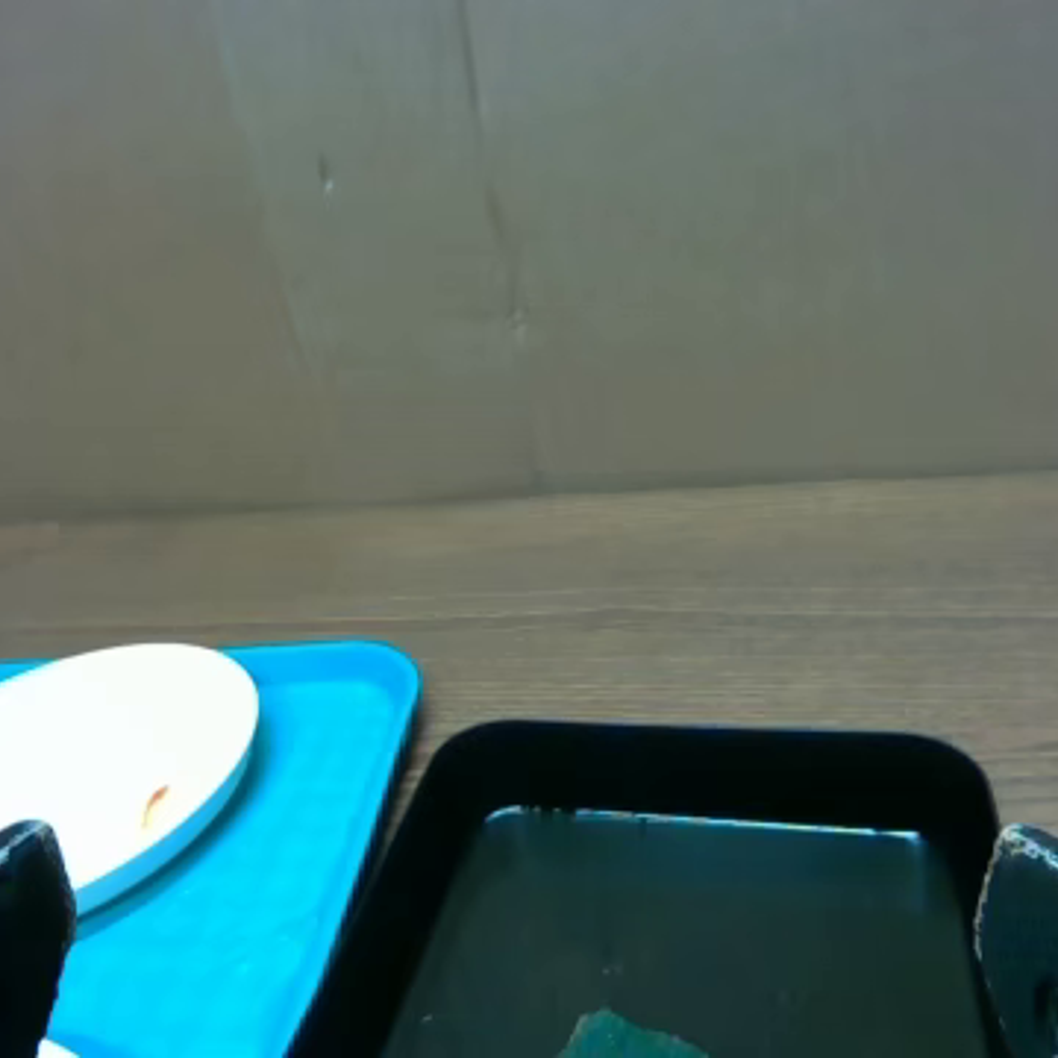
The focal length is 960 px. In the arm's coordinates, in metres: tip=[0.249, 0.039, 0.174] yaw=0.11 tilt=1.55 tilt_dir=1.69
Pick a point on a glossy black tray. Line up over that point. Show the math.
Glossy black tray: pixel (706, 777)
Spot straight below the gripper: below the picture
Gap right in the picture ≈ 0.042 m
Gap up in the picture ≈ 0.204 m
Picture right, in the arm's axes = (cos(yaw), sin(yaw)) = (cos(0.11), sin(0.11)) = (0.994, 0.110)
Picture up, in the arm's axes = (-sin(yaw), cos(yaw)) = (-0.110, 0.994)
Move = gap right × picture right + gap up × picture up = 0.042 × (0.994, 0.110) + 0.204 × (-0.110, 0.994) = (0.019, 0.207) m
Target = tip + move = (0.249, 0.039) + (0.019, 0.207) = (0.268, 0.246) m
Distance to move = √(0.019² + 0.207²) = 0.208 m
Lined up already (within 0.02 m)? 0.208 ≥ 0.02, so no
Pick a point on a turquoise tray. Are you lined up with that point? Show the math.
Turquoise tray: pixel (310, 794)
Spot straight below the gripper: below the picture
Gap right in the picture ≈ -0.119 m
Gap up in the picture ≈ 0.242 m
Picture right, in the arm's axes = (cos(yaw), sin(yaw)) = (cos(0.11), sin(0.11)) = (0.994, 0.110)
Picture up, in the arm's axes = (-sin(yaw), cos(yaw)) = (-0.110, 0.994)
Move = gap right × picture right + gap up × picture up = -0.119 × (0.994, 0.110) + 0.242 × (-0.110, 0.994) = (-0.145, 0.227) m
Target = tip + move = (0.249, 0.039) + (-0.145, 0.227) = (0.104, 0.266) m
Distance to move = √((-0.145)² + 0.227²) = 0.269 m
Lined up (within 0.02 m)? 0.269 ≥ 0.02, so no
